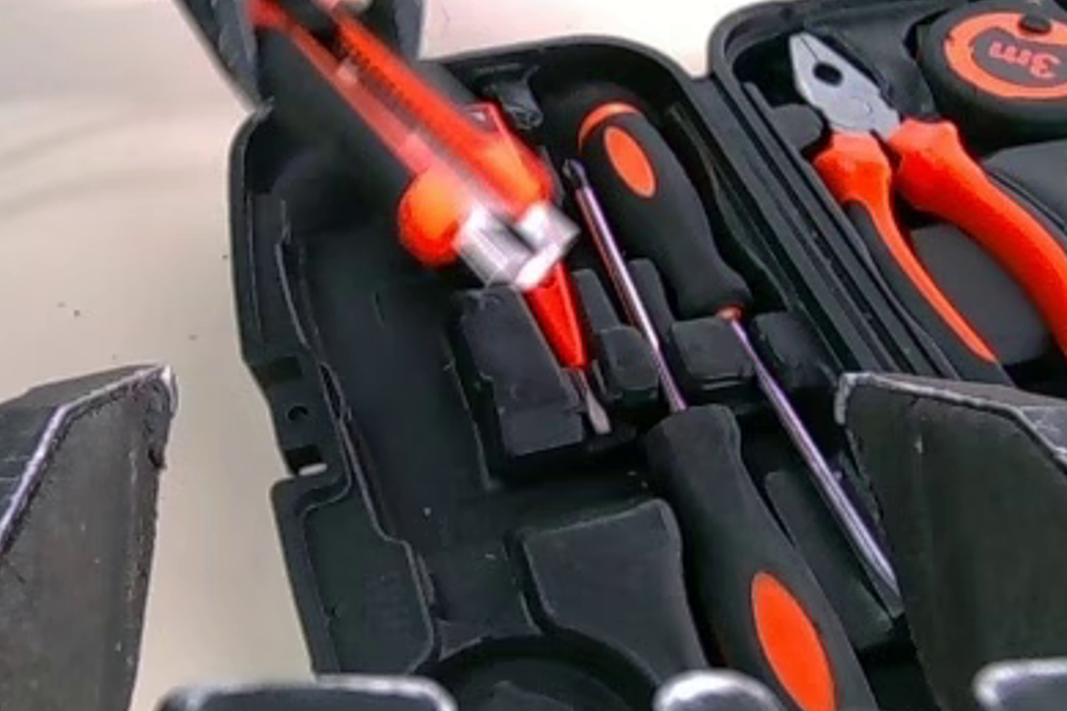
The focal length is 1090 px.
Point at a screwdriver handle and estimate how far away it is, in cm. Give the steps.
Position in the image: (774, 630)
Endpoints: (693, 599), (794, 549)
Size in pixels = sqrt((794 - 693)^2 + (599 - 549)^2) = 113 px
Actual size: about 2.4 cm
Depth = focal length * actual size / size in pixels = 1090 * 2.4 / 113 = 23.2 cm
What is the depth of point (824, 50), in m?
0.336
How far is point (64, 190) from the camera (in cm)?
34.8
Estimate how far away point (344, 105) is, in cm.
24.6
